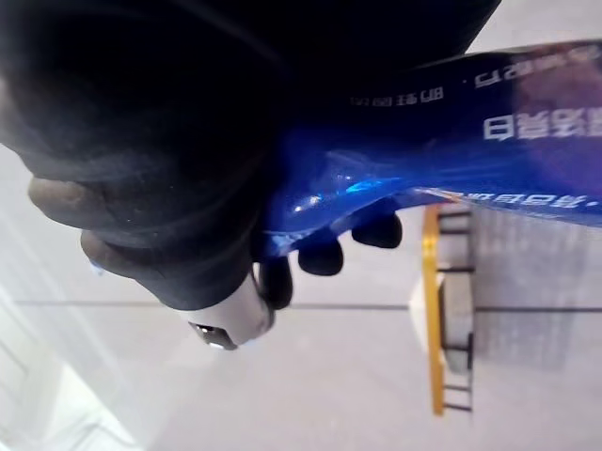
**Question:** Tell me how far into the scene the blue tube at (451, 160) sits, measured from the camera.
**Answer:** approximately 2.7 in

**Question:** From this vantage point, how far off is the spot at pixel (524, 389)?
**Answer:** approximately 19.5 in

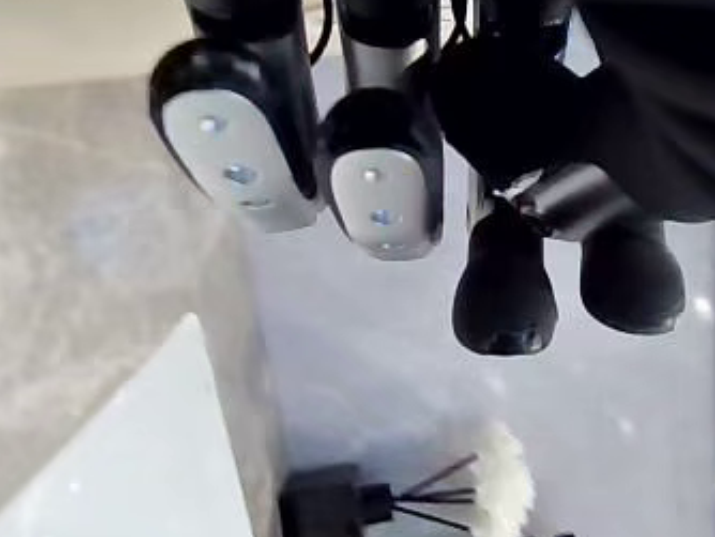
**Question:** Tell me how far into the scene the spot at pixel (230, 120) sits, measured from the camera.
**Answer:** approximately 3.8 in

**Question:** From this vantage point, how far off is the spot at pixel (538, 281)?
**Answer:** approximately 4.7 in

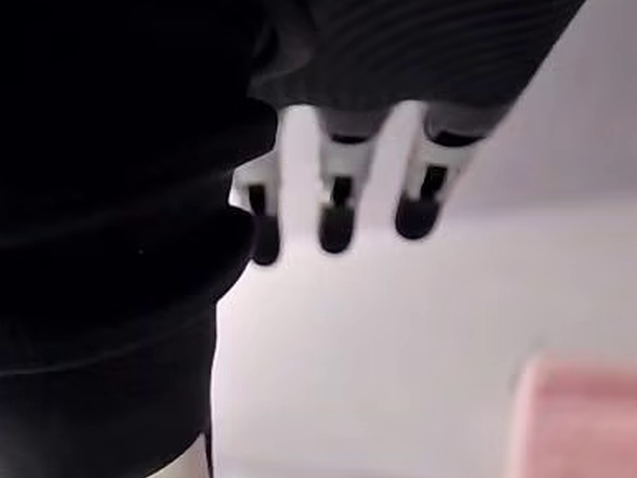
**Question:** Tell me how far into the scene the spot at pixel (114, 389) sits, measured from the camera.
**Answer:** approximately 2.4 in

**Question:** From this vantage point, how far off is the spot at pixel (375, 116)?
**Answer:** approximately 4.0 in

